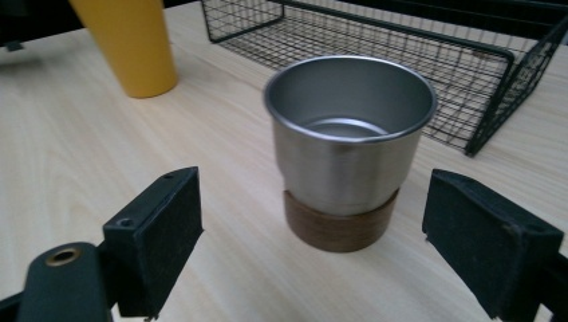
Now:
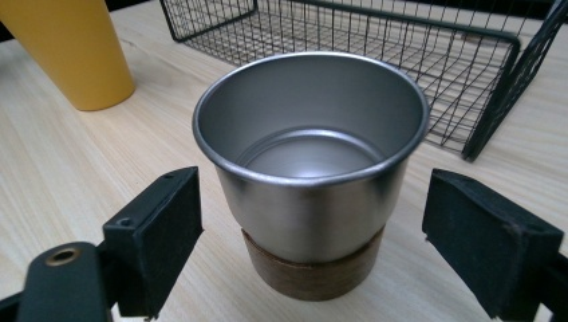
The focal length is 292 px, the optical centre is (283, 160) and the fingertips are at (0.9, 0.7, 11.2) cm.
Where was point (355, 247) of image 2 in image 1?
[373, 206]
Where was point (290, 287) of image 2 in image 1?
[320, 238]
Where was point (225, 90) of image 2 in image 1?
[281, 79]
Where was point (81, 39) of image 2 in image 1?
[141, 34]
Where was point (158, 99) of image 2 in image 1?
[199, 91]
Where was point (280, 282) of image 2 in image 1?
[313, 233]
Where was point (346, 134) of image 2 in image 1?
[368, 123]
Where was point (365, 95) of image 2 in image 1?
[388, 90]
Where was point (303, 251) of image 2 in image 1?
[334, 201]
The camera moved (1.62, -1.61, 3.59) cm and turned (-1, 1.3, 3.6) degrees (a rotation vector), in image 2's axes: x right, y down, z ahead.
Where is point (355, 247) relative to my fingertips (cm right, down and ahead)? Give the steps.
Same point in image 1: (373, 206)
Lens distortion: small
Without the rotation = (373, 206) rotated by (1, -1.3, -3.6) degrees = (368, 195)
Shift in y = 195 - 247 = -52 px
Pixels from centre = 195 - 160 = 35 px
Depth = (focal length * move down - pixels from centre * move ahead) / shift = (292 * (-1.61) - 35 * 3.59) / (-52) = (-470.12 - 125.65) / (-52) = -595.77 / (-52) = 11.5 cm
Right of the camera = (x - centre x) * depth / focal length = (355 - 283) * 11.5 / 292 = 2.8 cm
Down from the camera = (y - centre y) * depth / focal length = (247 - 160) * 11.5 / 292 = 3.4 cm
Offset = (right, down, depth) - fingertips = (2.8, 3.4, 11.5) - (0.9, 0.7, 11.2) = (1.9, 2.7, 0.3) cm
Between the fingers? no
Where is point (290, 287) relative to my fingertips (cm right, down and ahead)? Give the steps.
Same point in image 1: (320, 238)
Lens distortion: small
Without the rotation = (320, 238) rotated by (1, -1.3, -3.6) degrees = (318, 230)
Shift in y = 230 - 287 = -57 px
Pixels from centre = 230 - 160 = 70 px
Depth = (focal length * move down - pixels from centre * move ahead) / shift = (292 * (-1.61) - 70 * 3.59) / (-57) = (-470.12 - 251.3) / (-57) = -721.42 / (-57) = 12.7 cm
Right of the camera = (x - centre x) * depth / focal length = (290 - 283) * 12.7 / 292 = 0.3 cm
Down from the camera = (y - centre y) * depth / focal length = (287 - 160) * 12.7 / 292 = 5.5 cm
Offset = (right, down, depth) - fingertips = (0.3, 5.5, 12.7) - (0.9, 0.7, 11.2) = (-0.6, 4.8, 1.5) cm
Between the fingers? no
